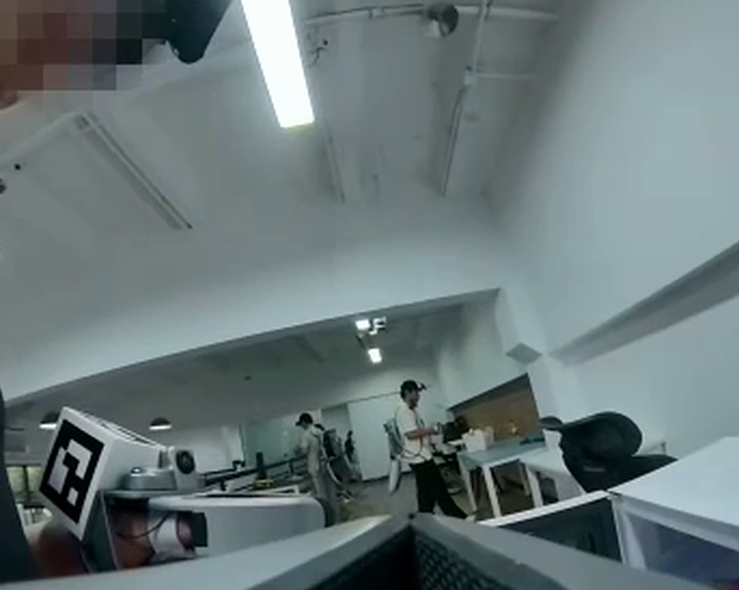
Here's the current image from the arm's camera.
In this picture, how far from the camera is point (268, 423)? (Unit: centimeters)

457.5 cm

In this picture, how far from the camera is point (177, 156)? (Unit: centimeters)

248.9 cm

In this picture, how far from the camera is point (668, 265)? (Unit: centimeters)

110.7 cm

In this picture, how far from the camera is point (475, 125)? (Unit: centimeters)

238.9 cm

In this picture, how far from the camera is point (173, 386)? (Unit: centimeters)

450.3 cm

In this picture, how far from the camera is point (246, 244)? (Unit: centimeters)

311.1 cm

